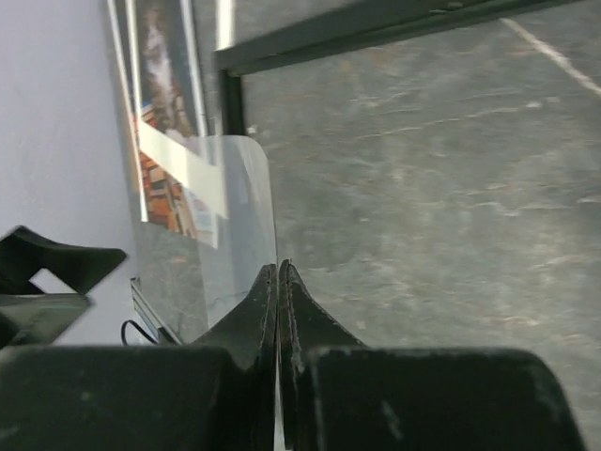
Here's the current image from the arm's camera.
more distant of the sheet seen at (x=238, y=217) / point (x=551, y=316) ... sheet seen at (x=238, y=217)
point (x=167, y=61) to the sheet seen at (x=238, y=217) dist (cm) ... 22
farther target (point (x=167, y=61), point (x=14, y=157)) ... point (x=14, y=157)
farther item, point (x=329, y=27) vs point (x=256, y=204) ... point (x=256, y=204)
point (x=551, y=316) distance from point (x=14, y=157) (cm) ... 84
depth reading for point (x=403, y=53) (cm) ... 21
est. distance point (x=403, y=53) to point (x=329, y=27) (cm) ... 6
